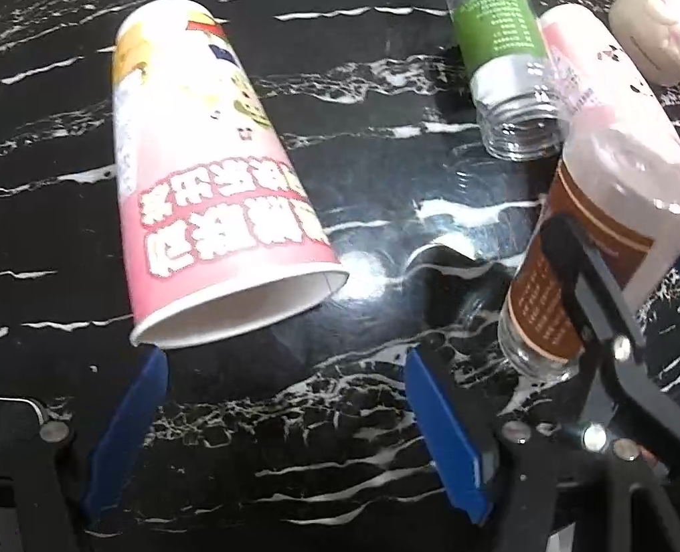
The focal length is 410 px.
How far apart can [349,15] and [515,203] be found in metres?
0.17

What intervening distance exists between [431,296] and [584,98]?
0.15m

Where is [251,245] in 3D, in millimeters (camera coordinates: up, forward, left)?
(9, 124, 27)

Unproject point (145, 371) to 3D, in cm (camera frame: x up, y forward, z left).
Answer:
(-2.6, 9.7, 5.0)

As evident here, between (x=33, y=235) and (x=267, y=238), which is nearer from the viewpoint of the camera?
(x=267, y=238)

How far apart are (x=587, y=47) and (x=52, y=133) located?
34.1 centimetres

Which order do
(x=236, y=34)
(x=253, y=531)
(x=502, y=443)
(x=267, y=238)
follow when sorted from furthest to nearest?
(x=236, y=34) > (x=253, y=531) > (x=267, y=238) > (x=502, y=443)

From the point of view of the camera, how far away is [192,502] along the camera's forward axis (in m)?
0.18

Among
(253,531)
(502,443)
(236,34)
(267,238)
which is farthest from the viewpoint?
(236,34)

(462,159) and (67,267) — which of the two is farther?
(462,159)

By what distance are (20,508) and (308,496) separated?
0.546 feet

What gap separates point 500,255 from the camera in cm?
22.5

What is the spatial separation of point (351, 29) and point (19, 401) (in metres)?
0.31

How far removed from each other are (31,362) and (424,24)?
0.34 metres

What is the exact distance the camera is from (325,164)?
0.22 m

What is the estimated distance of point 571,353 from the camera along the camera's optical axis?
15.0 centimetres

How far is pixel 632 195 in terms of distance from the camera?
3.87 inches

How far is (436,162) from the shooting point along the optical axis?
0.753 ft

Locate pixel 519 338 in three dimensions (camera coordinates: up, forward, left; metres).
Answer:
(-0.029, 0.169, -0.080)

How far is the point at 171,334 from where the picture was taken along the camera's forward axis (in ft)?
0.55

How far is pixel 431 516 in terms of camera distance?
0.20m

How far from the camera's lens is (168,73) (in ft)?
0.47

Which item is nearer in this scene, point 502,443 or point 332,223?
point 502,443
